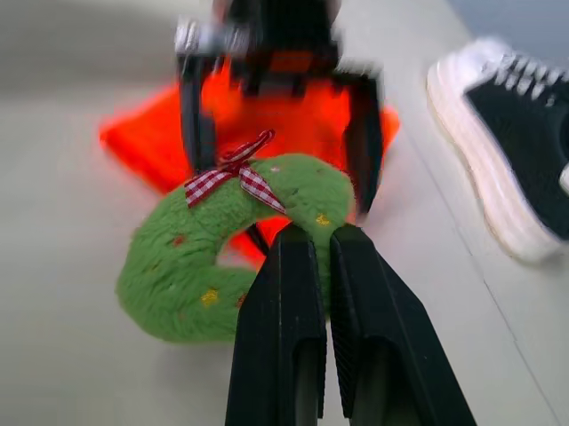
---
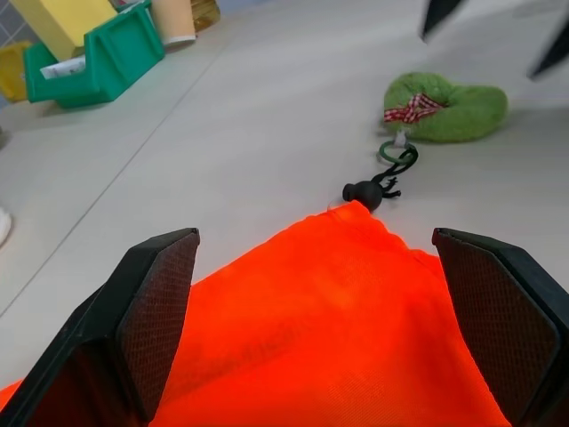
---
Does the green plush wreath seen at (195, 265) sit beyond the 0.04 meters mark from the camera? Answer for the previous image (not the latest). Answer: Yep
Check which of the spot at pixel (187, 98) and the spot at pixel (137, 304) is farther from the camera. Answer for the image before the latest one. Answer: spot at pixel (187, 98)
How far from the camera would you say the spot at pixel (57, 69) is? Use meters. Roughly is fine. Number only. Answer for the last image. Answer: 0.43
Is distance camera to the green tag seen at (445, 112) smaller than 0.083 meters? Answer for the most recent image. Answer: Nope
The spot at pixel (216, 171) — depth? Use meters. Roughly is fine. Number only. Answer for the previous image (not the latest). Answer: 0.11
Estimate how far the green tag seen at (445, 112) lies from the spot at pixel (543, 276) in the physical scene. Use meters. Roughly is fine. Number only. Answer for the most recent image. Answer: 0.15
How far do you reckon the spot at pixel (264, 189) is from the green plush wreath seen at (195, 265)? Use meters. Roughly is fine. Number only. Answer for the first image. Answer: 0.03
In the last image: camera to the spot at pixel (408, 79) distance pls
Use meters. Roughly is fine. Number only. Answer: 0.23
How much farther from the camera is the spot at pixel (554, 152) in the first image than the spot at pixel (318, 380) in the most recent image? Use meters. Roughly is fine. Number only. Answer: 0.20
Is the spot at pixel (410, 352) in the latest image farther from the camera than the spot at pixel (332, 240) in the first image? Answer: Yep
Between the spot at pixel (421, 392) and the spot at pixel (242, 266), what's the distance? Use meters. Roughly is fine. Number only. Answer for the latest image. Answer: 0.09
